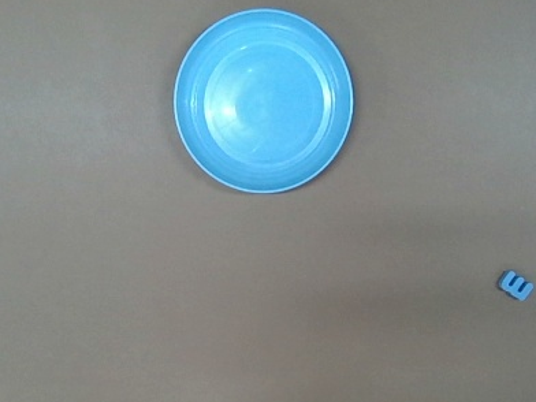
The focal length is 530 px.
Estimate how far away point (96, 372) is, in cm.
67.2
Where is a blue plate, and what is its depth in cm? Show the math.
Pixel: (264, 99)
Opposite edges: (263, 8), (263, 193)
Size in the image = 193 - 8 = 185 px
Real size ~ 20.1 cm
Depth = focal length * real size / size in the image = 530 * 20.1 / 185 = 57.6 cm
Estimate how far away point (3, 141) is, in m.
0.625
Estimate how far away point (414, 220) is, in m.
0.635
